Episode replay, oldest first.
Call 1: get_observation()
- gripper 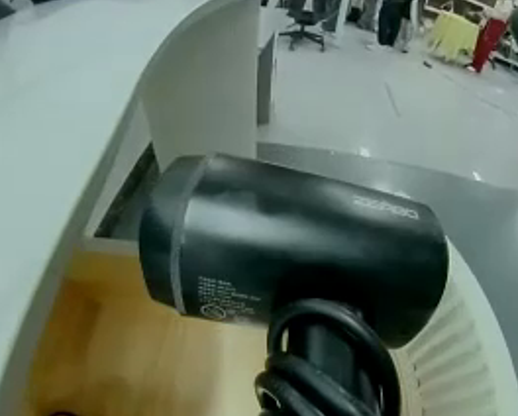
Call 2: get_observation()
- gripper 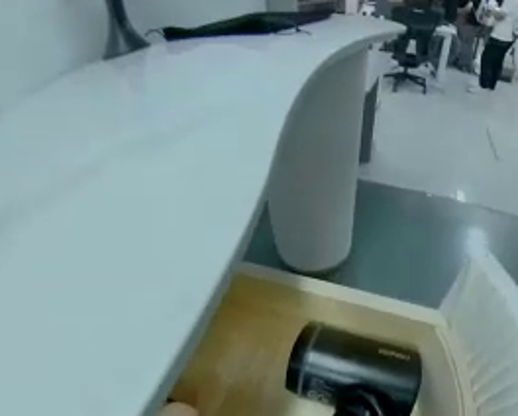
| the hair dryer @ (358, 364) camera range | 8.1 inches |
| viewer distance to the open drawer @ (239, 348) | 11.8 inches |
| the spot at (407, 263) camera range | 39.3 inches |
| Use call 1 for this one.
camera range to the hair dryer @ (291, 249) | 3.9 inches |
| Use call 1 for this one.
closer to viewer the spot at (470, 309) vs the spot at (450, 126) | the spot at (470, 309) |
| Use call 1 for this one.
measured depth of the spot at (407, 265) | 3.7 inches |
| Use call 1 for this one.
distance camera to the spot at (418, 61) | 142.9 inches |
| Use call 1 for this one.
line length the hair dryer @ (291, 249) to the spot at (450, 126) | 114.5 inches |
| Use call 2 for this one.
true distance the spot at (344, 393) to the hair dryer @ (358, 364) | 1.1 inches |
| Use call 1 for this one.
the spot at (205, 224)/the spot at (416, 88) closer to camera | the spot at (205, 224) |
